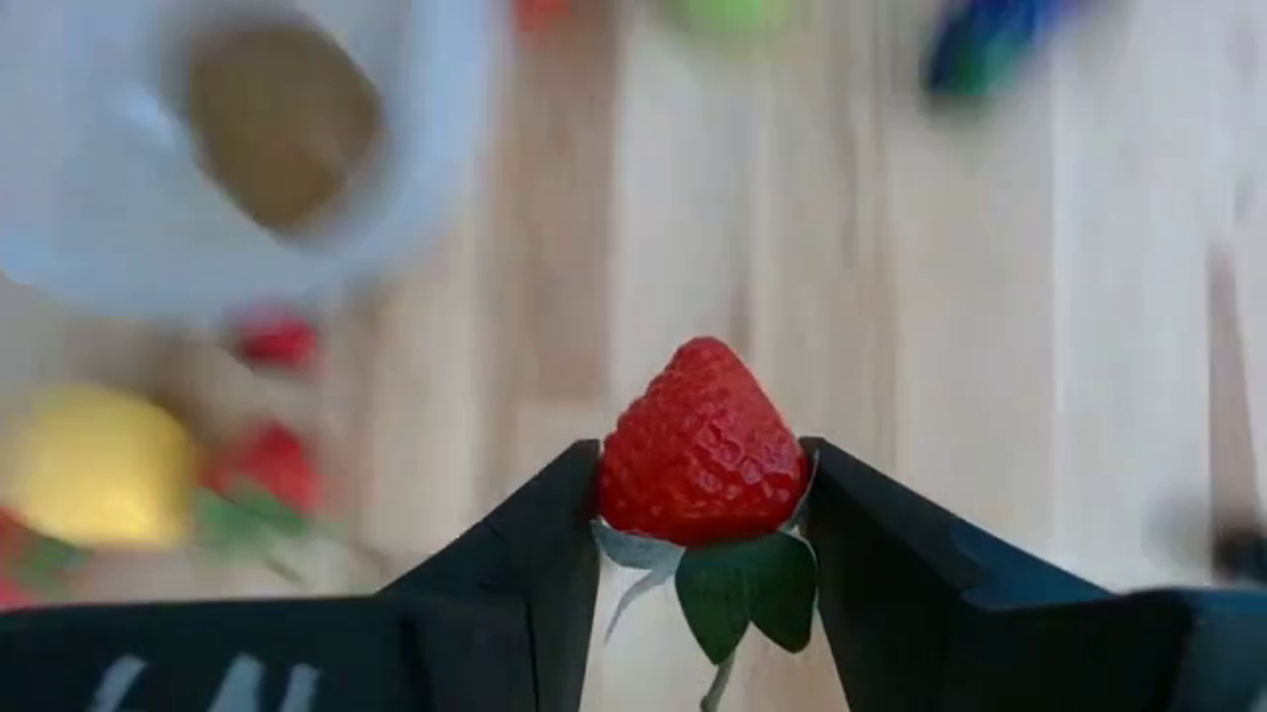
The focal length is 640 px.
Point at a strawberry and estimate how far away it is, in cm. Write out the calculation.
Position in the image: (701, 467)
Edge pixels: (635, 533), (768, 400)
Size in pixels = sqrt((768 - 635)^2 + (533 - 400)^2) = 188 px
Real size: about 2.7 cm
Distance = focal length * real size / size in pixels = 640 * 2.7 / 188 = 9.2 cm
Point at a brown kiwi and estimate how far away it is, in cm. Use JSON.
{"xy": [284, 109], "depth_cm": 17.2}
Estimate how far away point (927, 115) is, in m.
0.202
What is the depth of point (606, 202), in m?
0.208
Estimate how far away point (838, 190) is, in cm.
20.3
